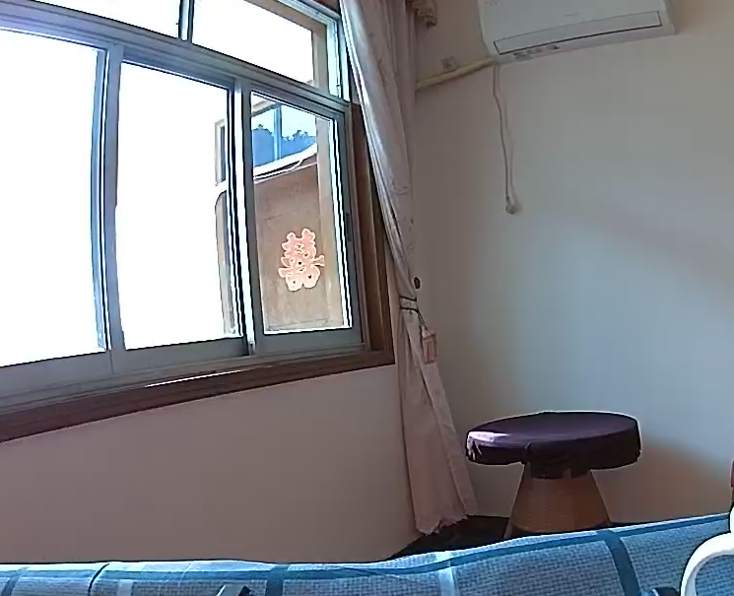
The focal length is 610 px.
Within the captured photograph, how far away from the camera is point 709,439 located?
2.069m

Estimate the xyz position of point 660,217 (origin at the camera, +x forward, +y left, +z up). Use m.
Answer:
(2.211, -1.146, 0.368)

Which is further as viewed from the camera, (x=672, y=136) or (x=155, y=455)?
(x=672, y=136)

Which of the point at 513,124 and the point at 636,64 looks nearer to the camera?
the point at 636,64

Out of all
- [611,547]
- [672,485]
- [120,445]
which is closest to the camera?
[611,547]

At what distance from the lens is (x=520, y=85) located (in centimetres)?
252.8

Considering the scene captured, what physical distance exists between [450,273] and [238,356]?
113.9 cm

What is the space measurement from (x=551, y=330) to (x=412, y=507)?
94.2 cm

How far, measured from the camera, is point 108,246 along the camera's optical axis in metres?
1.502

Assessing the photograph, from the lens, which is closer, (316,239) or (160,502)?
(160,502)

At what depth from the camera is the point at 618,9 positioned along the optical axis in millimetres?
2171

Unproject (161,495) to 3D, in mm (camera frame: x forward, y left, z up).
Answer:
(1447, 546, -483)

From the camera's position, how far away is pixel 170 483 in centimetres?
148.2

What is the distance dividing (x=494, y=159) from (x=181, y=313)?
1.521 meters

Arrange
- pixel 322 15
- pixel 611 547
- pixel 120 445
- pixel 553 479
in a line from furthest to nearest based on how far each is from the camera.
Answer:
pixel 322 15 → pixel 553 479 → pixel 120 445 → pixel 611 547

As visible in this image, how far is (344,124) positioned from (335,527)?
1575mm

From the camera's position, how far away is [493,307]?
2.571 meters

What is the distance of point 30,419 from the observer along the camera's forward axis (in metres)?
1.184

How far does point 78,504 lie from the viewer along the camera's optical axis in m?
1.242

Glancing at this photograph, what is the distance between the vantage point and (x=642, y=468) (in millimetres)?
2209

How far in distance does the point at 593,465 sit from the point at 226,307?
4.236ft

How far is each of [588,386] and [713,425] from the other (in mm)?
546

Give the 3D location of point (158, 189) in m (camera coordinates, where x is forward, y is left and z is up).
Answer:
(1.721, 0.621, 0.343)
